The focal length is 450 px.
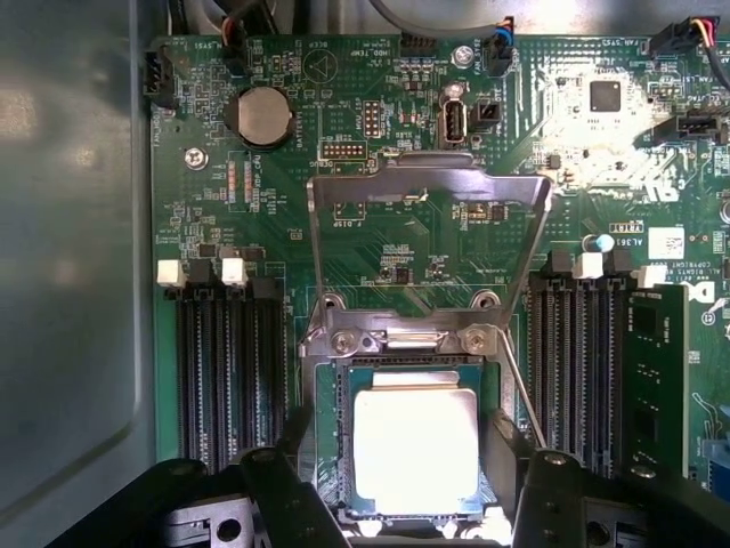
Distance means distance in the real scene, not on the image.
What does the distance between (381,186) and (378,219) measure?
49 mm

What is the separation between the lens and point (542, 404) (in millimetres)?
160

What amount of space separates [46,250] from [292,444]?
7.7cm

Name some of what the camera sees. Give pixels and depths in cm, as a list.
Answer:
- cpu (416,451): 15.3 cm
- socket (345,425): 15.7 cm

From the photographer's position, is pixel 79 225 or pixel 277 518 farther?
pixel 79 225

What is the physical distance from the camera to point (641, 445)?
14.8 centimetres

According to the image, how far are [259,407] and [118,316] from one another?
56mm

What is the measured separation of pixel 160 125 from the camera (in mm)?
158

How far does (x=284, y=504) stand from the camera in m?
0.083

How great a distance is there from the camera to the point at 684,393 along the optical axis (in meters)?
0.130

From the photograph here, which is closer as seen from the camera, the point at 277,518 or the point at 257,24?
the point at 277,518

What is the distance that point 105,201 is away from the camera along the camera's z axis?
0.443 ft

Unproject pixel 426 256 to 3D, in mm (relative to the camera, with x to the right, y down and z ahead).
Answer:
(22, -8, 161)

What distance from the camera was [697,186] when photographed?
0.531ft

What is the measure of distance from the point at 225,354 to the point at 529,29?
0.168 meters

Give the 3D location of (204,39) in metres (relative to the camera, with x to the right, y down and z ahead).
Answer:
(-0.057, -0.085, 0.158)

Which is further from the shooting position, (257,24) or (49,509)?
(257,24)

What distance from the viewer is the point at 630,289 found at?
0.151 m
